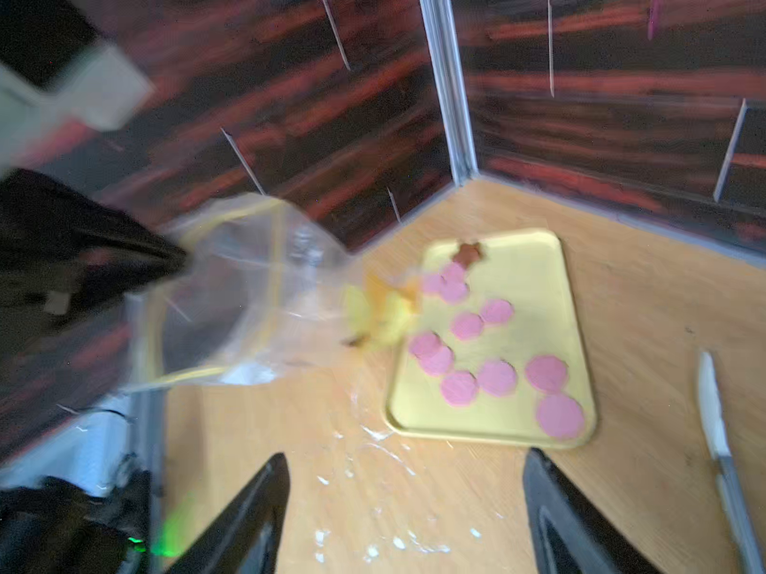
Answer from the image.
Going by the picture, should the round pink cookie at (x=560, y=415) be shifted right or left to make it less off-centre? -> left
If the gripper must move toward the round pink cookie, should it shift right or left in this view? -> right
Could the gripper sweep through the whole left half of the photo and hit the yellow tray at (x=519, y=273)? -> no
